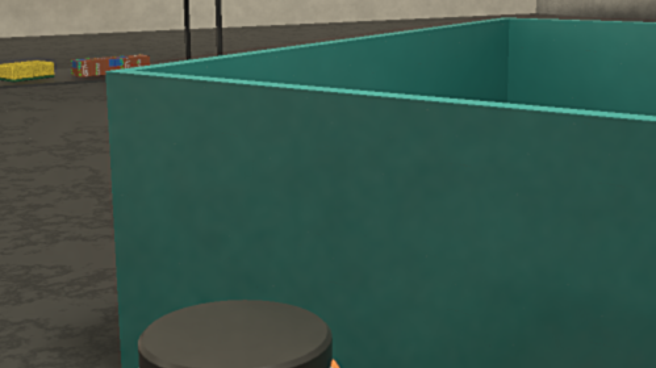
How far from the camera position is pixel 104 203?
3.937 ft

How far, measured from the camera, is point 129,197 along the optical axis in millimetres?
673

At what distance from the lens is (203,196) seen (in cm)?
63.1

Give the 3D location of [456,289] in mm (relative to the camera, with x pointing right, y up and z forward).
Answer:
(69, -56, 530)

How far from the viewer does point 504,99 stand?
1.130 m

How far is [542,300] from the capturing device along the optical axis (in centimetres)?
50.1

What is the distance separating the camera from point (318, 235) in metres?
0.580

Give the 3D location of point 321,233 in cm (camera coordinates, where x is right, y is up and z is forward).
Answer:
(-0.4, -2.9, 57.8)

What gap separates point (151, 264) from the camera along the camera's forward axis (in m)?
0.673

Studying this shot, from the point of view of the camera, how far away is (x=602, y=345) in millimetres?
487

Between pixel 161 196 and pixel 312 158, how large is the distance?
13.3 cm

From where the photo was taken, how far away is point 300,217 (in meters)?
0.586

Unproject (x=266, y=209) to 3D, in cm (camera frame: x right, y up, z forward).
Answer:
(-3.8, -1.6, 60.1)
